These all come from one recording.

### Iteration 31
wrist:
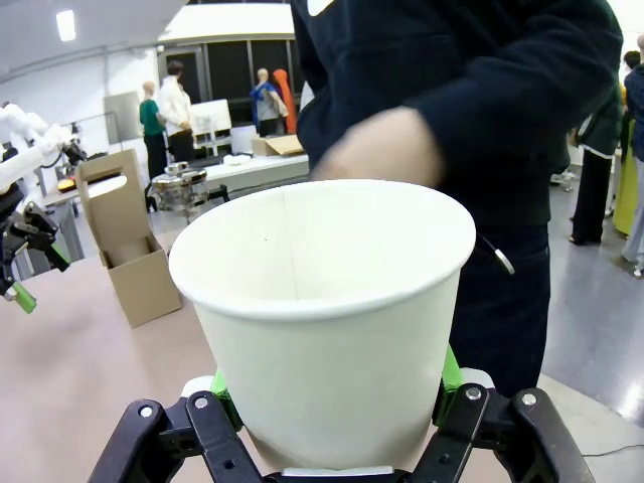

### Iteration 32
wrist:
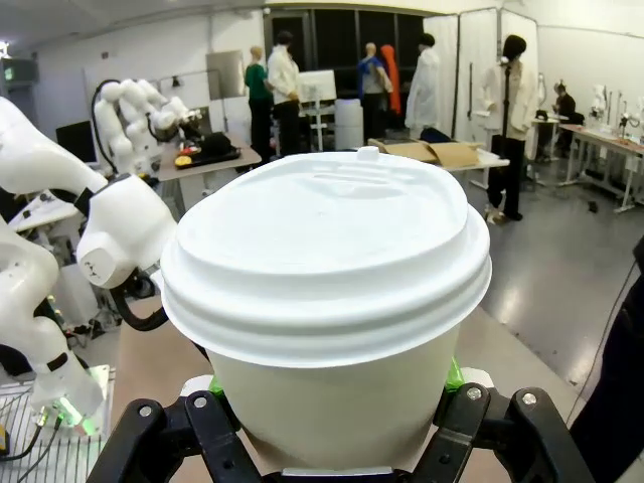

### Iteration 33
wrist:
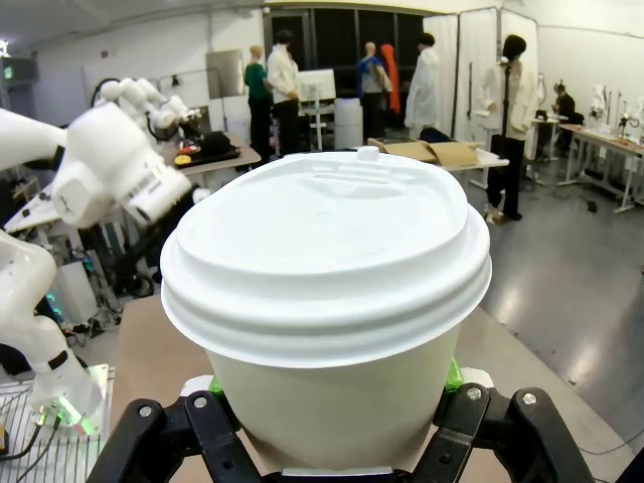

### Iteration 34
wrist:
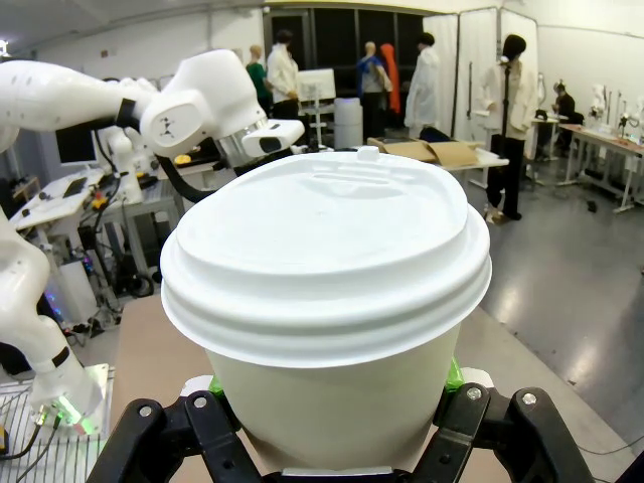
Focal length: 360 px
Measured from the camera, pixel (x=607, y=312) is 1931 millimetres away.
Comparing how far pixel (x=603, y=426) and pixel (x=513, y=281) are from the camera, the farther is pixel (x=513, y=281).
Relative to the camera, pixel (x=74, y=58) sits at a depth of 4456 millimetres.
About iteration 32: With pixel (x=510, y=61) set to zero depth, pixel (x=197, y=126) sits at -445 millimetres.
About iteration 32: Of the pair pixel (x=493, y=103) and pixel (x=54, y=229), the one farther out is pixel (x=493, y=103).
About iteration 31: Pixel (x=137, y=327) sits 450 millimetres from the camera.
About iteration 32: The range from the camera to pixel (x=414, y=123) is 3606 millimetres.
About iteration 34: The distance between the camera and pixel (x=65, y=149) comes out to 2462 millimetres.
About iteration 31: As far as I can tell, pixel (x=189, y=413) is 94 millimetres from the camera.
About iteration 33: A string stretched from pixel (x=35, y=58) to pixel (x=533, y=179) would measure 7872 millimetres.
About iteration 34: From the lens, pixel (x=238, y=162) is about 523 millimetres away.
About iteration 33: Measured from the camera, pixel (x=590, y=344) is 1721 millimetres away.
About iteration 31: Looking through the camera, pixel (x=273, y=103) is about 5256 millimetres away.
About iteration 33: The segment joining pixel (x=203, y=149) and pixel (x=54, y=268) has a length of 1469 millimetres.
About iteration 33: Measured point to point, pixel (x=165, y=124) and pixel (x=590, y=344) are 2844 millimetres apart.
